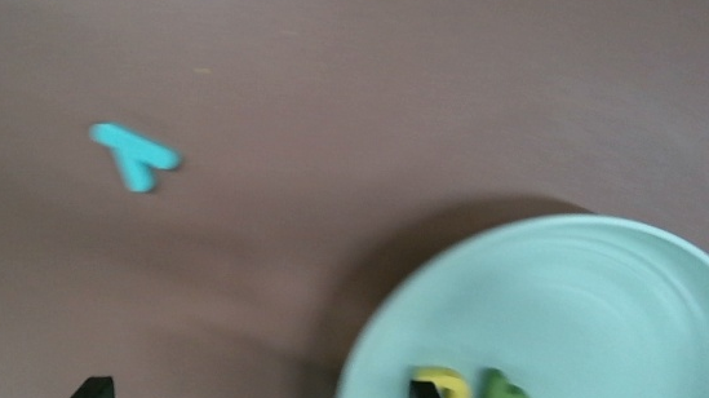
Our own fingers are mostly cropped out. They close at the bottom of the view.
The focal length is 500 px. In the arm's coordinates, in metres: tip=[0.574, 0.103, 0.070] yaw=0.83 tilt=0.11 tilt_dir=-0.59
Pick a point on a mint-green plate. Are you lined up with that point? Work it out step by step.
Mint-green plate: at (586, 305)
Spot straight below the gripper: (271, 301)
Offset right in the image ~ 0.150 m
Offset up in the image ~ -0.004 m
Image right, in the arm's axes = (cos(yaw), sin(yaw)) = (cos(0.83), sin(0.83)) = (0.675, 0.738)
Image up, in the arm's axes = (-sin(yaw), cos(yaw)) = (-0.738, 0.675)
Move = offset right * image right + offset up * image up = 0.150 * (0.675, 0.738) + (-0.004) * (-0.738, 0.675) = (0.104, 0.108) m
New position = tip + move = (0.574, 0.103) + (0.104, 0.108) = (0.678, 0.211) m
Length of the move = sqrt(0.104**2 + 0.108**2) = 0.150 m
Lined up (within 0.02 m)? 0.150 >= 0.02, so no
